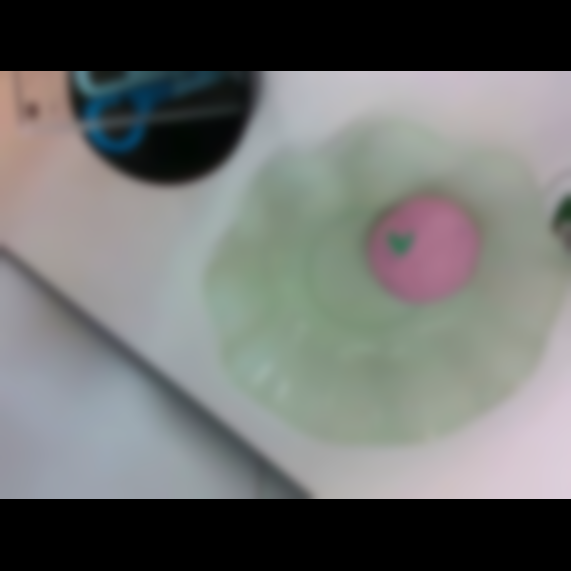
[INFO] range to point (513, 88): 33.1 cm.
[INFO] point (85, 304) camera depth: 39.8 cm.
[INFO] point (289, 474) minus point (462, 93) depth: 12.0 cm.
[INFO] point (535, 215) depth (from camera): 31.3 cm.
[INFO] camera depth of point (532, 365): 34.1 cm.
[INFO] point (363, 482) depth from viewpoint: 45.7 cm.
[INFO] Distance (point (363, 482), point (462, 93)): 31.3 cm.
